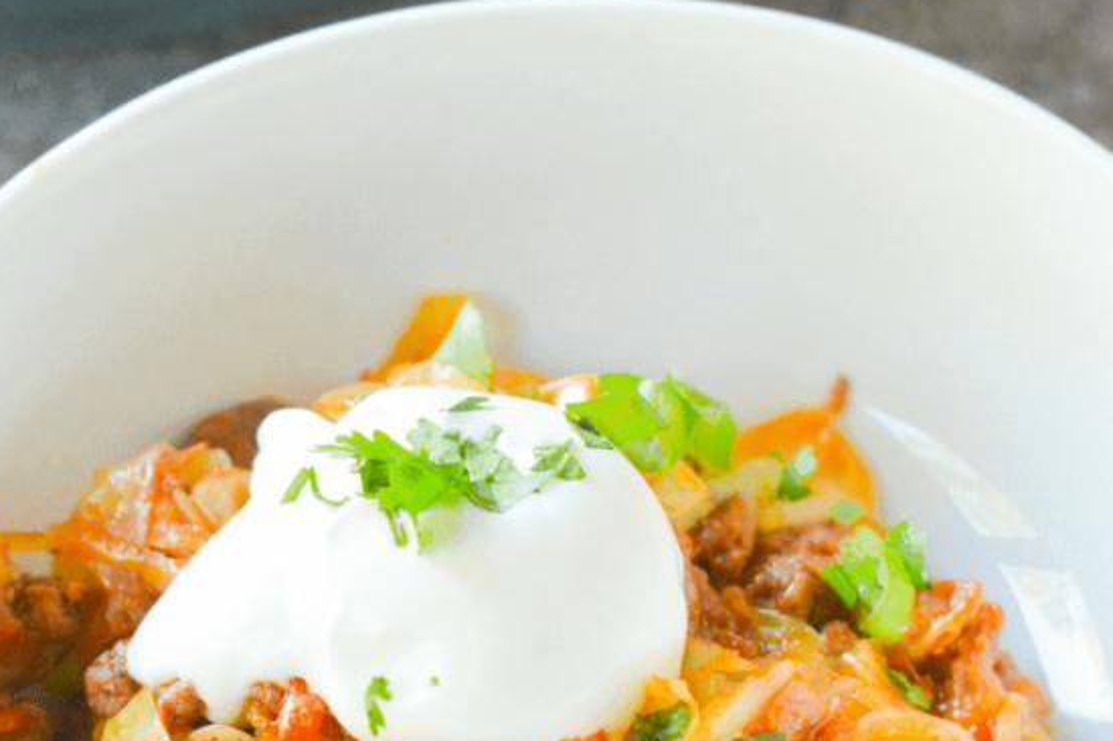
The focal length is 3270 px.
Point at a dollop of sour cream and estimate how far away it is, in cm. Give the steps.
Position in the image: (436, 604)
Opposite edges: (154, 604), (680, 588)
Apparent span = sqrt((680 - 154)^2 + (604 - 588)^2) = 526 px
Real span: about 5.4 cm
Depth = focal length * real span / apparent span = 3270 * 5.4 / 526 = 33.6 cm
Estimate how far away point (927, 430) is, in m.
0.403
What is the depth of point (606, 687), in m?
0.333
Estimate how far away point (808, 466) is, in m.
0.391
